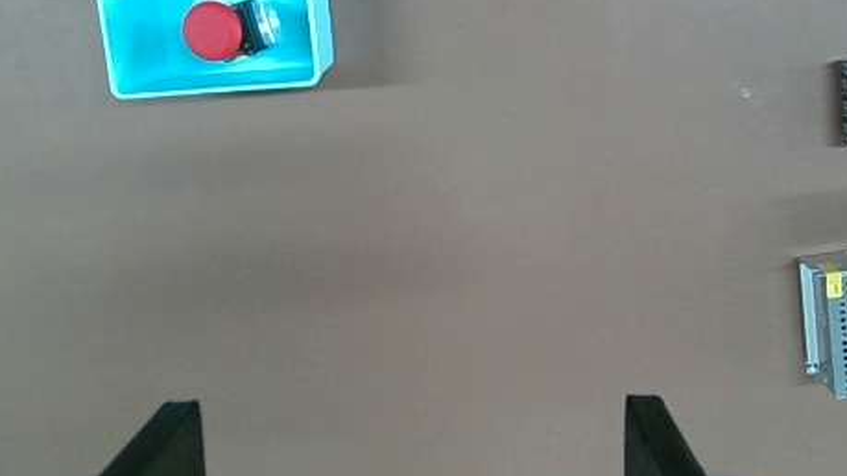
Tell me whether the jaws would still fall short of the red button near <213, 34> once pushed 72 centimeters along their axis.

no

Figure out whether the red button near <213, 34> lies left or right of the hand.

left

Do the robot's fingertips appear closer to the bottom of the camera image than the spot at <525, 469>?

no

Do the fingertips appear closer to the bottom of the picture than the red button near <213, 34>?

yes

